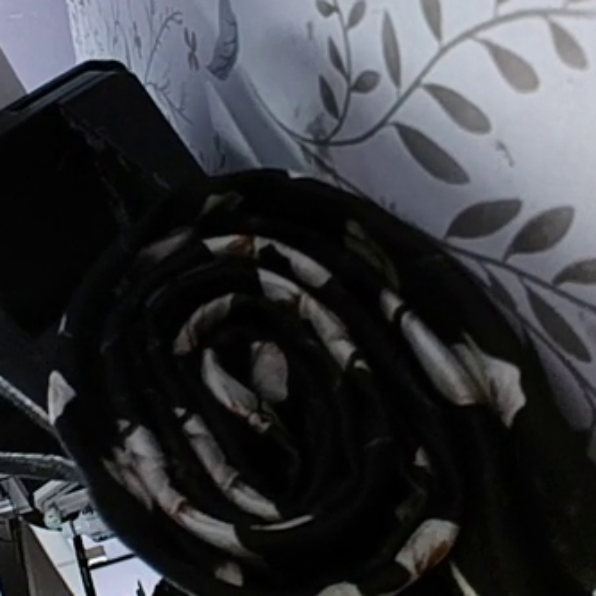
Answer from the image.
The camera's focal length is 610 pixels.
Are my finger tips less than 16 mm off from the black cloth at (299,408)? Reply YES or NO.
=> NO
